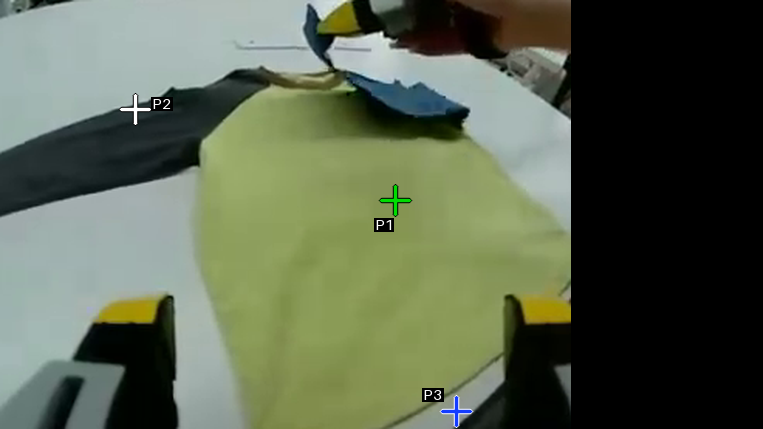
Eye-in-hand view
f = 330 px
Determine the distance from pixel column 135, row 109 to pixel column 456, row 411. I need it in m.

0.409 metres

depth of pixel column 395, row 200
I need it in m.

The camera is 0.287 metres from pixel column 395, row 200.

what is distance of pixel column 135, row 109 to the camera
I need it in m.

The depth is 0.335 metres.

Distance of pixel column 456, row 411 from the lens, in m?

0.163 metres, roughly.

